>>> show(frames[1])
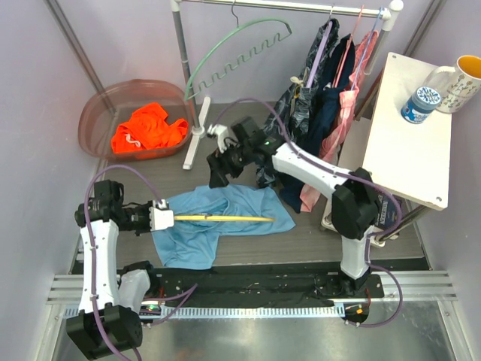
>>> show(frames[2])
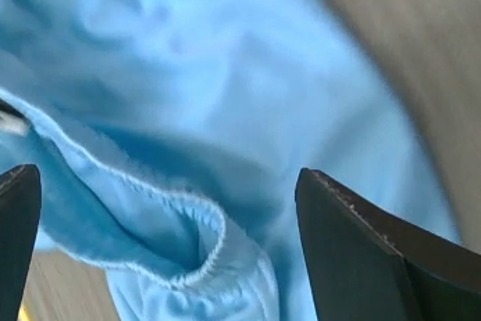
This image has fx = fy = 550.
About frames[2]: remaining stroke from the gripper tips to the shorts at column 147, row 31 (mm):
146
